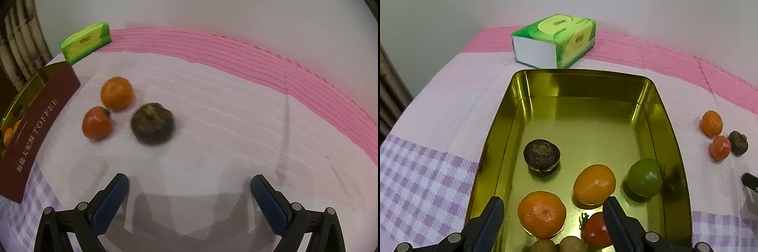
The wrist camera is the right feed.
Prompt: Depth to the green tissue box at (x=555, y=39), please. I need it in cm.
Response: It's roughly 24.4 cm from the lens.

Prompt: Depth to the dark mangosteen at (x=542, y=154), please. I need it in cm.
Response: It's roughly 18.4 cm from the lens.

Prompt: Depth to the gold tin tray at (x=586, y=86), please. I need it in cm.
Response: It's roughly 23.4 cm from the lens.

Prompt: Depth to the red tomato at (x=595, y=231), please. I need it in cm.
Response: It's roughly 14.1 cm from the lens.

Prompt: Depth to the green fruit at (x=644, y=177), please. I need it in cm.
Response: It's roughly 15.8 cm from the lens.

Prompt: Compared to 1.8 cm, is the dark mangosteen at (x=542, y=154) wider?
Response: yes

